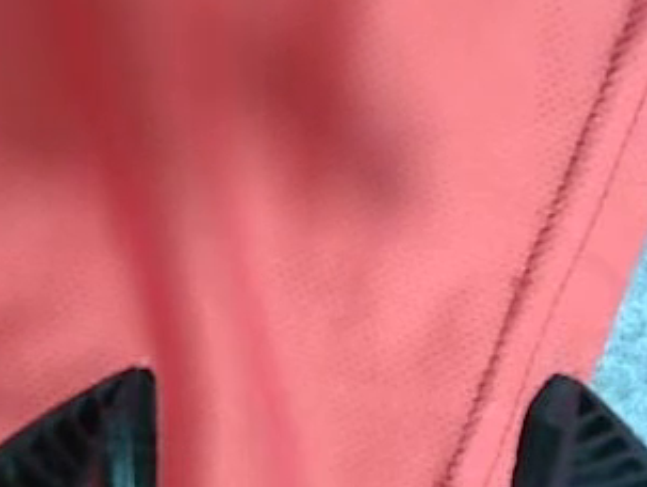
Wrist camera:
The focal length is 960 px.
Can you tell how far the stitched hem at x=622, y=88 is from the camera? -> 15.9 centimetres
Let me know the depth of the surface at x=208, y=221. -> 15.9 centimetres
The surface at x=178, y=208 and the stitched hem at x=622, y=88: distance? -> 7.5 centimetres
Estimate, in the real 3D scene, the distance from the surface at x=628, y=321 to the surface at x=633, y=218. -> 1.8 centimetres
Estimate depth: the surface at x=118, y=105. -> 15.4 centimetres
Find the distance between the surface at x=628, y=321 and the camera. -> 16.7 centimetres
